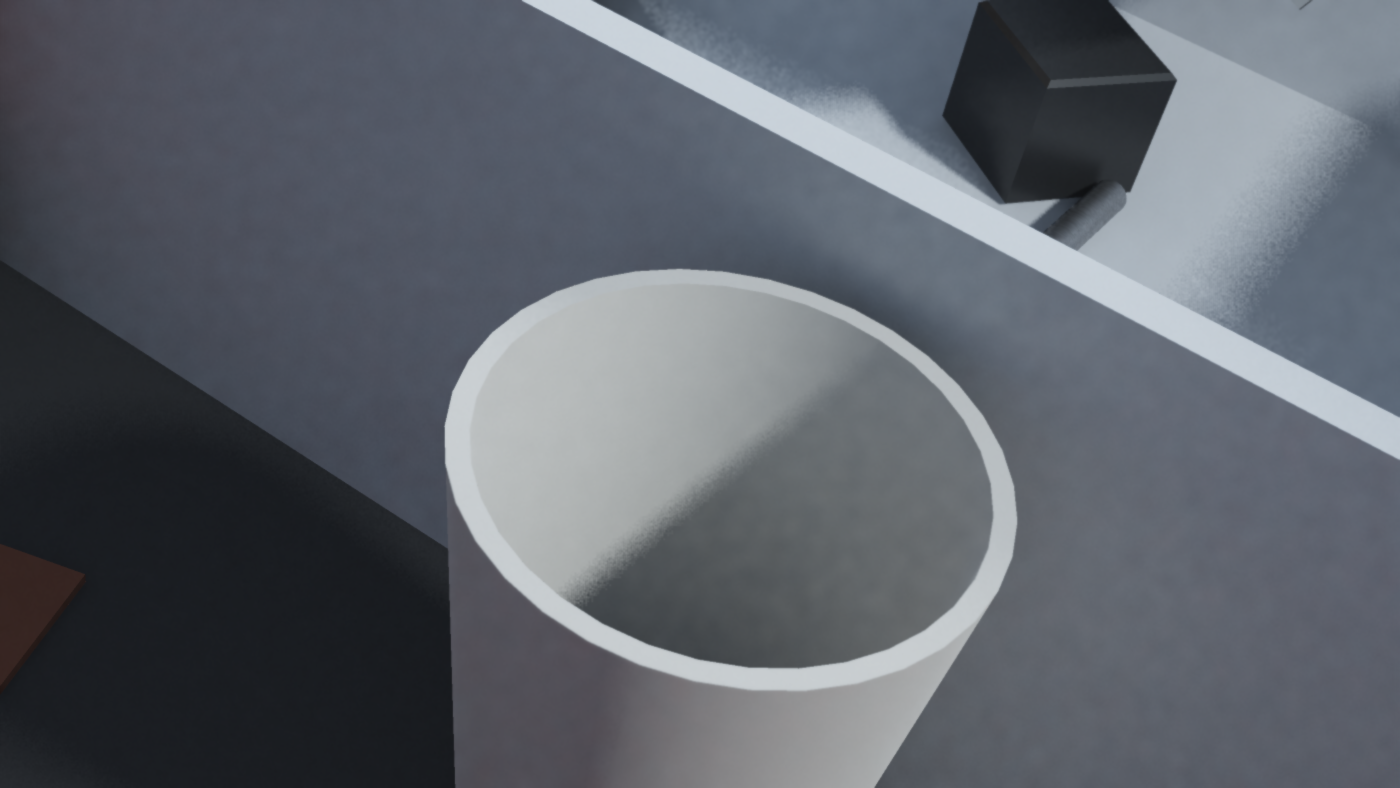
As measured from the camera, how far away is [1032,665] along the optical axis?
10.91 inches

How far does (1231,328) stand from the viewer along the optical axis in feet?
1.424

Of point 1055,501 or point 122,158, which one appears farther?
point 122,158

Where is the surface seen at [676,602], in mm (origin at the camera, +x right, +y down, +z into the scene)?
(-4, 32, 286)

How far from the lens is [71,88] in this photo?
336mm

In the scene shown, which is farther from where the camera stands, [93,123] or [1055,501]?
[93,123]

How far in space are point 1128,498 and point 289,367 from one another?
165mm

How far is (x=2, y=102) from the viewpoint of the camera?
351 mm

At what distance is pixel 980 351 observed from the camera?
0.826ft

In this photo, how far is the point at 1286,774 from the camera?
0.261 meters

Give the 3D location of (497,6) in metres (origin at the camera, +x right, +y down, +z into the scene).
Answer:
(-0.030, -0.057, 0.268)

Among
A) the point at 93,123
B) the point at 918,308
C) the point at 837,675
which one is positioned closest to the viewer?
the point at 837,675

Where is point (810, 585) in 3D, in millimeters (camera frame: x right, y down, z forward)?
(16, 28, 273)

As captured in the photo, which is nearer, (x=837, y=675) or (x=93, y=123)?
(x=837, y=675)

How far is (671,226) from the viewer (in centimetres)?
27.2

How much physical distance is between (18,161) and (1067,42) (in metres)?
0.241

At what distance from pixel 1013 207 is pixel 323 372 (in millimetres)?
192

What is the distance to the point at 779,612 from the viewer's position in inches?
11.01

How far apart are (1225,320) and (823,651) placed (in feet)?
0.660

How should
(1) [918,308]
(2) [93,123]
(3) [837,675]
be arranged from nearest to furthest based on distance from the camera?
(3) [837,675]
(1) [918,308]
(2) [93,123]

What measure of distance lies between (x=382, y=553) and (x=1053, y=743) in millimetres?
130

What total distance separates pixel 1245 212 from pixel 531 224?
0.248 meters

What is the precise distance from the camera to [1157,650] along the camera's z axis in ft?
0.859
